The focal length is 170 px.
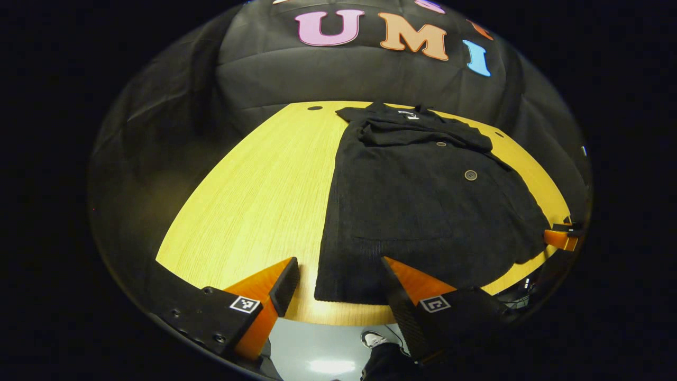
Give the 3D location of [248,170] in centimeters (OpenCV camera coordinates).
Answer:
(-14.9, -4.1, 24.6)

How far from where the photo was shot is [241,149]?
306mm

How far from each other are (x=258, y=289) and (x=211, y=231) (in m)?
0.130

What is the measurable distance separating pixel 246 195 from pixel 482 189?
33.8 centimetres

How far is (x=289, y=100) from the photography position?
2.083 ft

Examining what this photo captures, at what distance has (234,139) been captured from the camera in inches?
29.24

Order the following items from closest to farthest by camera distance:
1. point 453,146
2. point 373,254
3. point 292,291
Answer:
point 292,291 → point 373,254 → point 453,146

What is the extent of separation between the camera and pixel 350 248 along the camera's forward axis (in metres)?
0.143

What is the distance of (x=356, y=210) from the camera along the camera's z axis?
0.576 ft

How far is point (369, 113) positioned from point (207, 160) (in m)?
0.711

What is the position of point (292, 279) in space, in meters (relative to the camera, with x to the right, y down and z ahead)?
(-0.038, 0.080, 0.115)

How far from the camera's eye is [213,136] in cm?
59.7

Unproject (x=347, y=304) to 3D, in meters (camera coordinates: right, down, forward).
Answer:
(0.007, 0.106, 0.111)

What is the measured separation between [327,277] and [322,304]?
0.093 ft

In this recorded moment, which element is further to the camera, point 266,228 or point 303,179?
point 303,179

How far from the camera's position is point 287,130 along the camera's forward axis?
36.6 centimetres

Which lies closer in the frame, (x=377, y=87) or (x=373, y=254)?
(x=373, y=254)

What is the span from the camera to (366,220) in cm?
16.6

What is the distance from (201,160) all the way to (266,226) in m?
0.672

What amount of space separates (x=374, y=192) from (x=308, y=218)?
0.084 m

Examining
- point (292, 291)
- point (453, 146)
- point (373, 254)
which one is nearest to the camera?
point (292, 291)

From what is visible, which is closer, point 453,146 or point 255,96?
point 453,146

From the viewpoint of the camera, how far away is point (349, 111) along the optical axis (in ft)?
1.390
